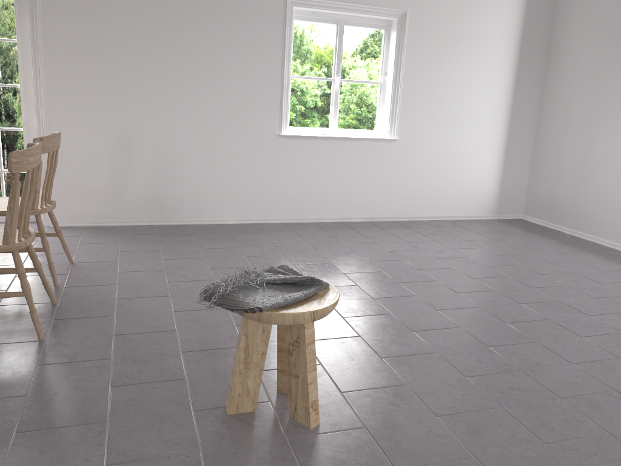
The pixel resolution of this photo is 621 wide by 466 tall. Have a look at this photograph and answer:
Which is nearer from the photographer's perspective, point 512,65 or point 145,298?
point 145,298

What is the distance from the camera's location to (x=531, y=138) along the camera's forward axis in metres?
5.99

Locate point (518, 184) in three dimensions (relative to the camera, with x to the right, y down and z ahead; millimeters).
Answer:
(2357, -545, 6084)

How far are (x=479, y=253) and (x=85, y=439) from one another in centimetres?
354

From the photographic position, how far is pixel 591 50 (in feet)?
17.2

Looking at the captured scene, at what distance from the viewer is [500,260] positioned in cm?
441

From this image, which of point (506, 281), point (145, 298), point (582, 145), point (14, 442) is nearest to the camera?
point (14, 442)

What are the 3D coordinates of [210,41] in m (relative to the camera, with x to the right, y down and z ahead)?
(-0.88, -1.67, 4.70)

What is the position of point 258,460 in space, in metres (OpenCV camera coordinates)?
(-0.18, 0.76, 1.80)

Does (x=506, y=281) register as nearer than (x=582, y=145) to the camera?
Yes

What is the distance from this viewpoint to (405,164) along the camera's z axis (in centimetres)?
558

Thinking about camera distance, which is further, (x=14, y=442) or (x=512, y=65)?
(x=512, y=65)

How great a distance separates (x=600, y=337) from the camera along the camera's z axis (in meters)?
2.96

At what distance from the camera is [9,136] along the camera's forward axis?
15.0 ft

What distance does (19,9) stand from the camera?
14.3 feet

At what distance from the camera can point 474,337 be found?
2871mm

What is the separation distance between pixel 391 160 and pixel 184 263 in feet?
8.48

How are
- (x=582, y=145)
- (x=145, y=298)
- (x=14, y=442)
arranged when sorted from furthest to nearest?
(x=582, y=145) > (x=145, y=298) > (x=14, y=442)

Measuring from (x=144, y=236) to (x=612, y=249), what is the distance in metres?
4.22

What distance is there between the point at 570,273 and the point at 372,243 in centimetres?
159

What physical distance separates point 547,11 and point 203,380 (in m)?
5.37

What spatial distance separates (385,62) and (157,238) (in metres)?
2.86

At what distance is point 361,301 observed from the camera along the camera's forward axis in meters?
3.30
